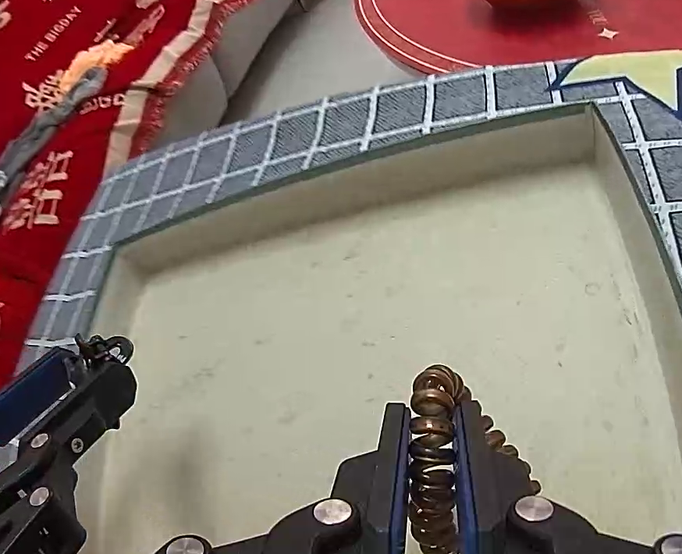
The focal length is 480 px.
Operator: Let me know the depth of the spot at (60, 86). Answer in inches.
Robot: 46.2
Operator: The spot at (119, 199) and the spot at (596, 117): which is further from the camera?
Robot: spot at (119, 199)
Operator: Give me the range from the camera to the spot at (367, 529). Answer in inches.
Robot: 2.8
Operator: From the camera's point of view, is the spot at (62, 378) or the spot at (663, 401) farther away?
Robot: spot at (62, 378)
